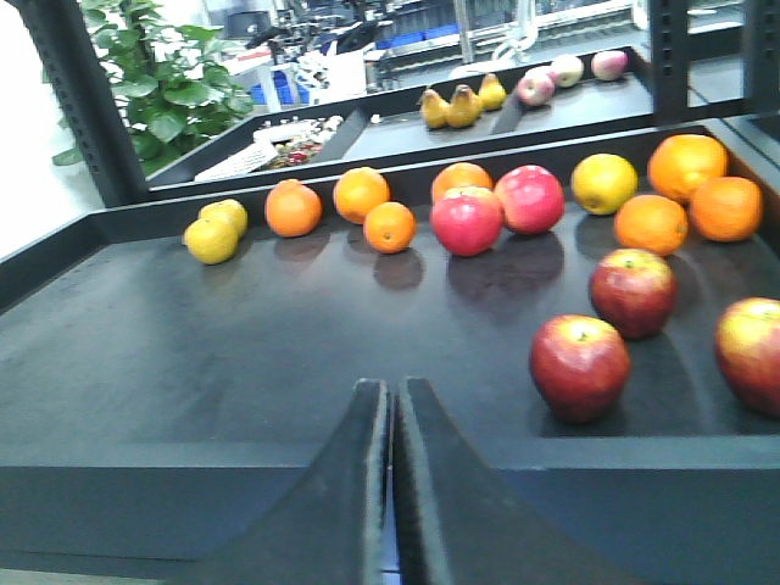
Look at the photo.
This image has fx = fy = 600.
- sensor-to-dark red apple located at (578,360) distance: 45 centimetres
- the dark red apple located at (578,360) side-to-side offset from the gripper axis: right: 14 centimetres
